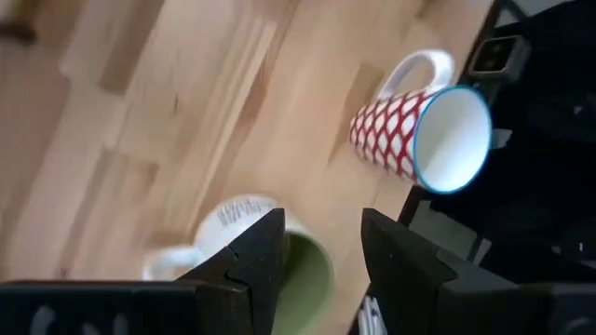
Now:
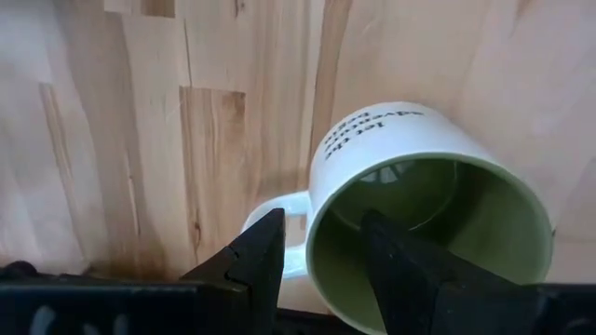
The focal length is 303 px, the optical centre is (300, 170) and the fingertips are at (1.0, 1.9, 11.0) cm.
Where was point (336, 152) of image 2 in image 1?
[231, 224]
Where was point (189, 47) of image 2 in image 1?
[126, 124]
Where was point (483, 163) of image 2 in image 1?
[313, 238]
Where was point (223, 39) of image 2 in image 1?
[157, 127]
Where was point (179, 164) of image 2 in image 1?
[73, 209]
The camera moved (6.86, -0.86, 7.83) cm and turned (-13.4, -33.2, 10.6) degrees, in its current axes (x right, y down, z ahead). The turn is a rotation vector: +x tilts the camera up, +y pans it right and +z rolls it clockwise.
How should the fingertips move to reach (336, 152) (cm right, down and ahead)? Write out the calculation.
In image 1: (231, 224)
Lens distortion: small
Without the rotation = (231, 224) rotated by (13.4, 33.2, -10.6) degrees = (417, 147)
Parallax in x = 417 - 336 = 81 px
Pixels from centre = 417 - 300 = 117 px
Depth = (focal length * move right - pixels from centre * move ahead) / parallax = (303 * 6.86 - 117 * 7.83) / 81 = (2078.58 - 916.11) / 81 = 1162.47 / 81 = 14.4 cm
Right of the camera = (x - centre x) * depth / focal length = (336 - 300) * 14.4 / 303 = 1.7 cm
Down from the camera = (y - centre y) * depth / focal length = (152 - 170) * 14.4 / 303 = -0.9 cm
From the fingertips = (right, down, depth) - fingertips = (1.7, -0.9, 14.4) - (1.0, 1.9, 11.0) = (0.7, -2.8, 3.4) cm
If I closed now, would that point be between the fingertips? no
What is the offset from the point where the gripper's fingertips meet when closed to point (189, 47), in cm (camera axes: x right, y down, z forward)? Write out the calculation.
In image 1: (126, 124)
Lens distortion: small
Without the rotation = (126, 124) rotated by (13.4, 33.2, -10.6) degrees = (303, 73)
Parallax in x = 303 - 189 = 114 px
Pixels from centre = 303 - 300 = 3 px
Depth = (focal length * move right - pixels from centre * move ahead) / parallax = (303 * 6.86 - 3 * 7.83) / 114 = (2078.58 - 23.49) / 114 = 2055.09 / 114 = 18.0 cm
Right of the camera = (x - centre x) * depth / focal length = (189 - 300) * 18.0 / 303 = -6.6 cm
Down from the camera = (y - centre y) * depth / focal length = (47 - 170) * 18.0 / 303 = -7.3 cm
From the fingertips = (right, down, depth) - fingertips = (-6.6, -7.3, 18.0) - (1.0, 1.9, 11.0) = (-7.6, -9.2, 7.0) cm
If I closed now, would that point be between the fingertips? no
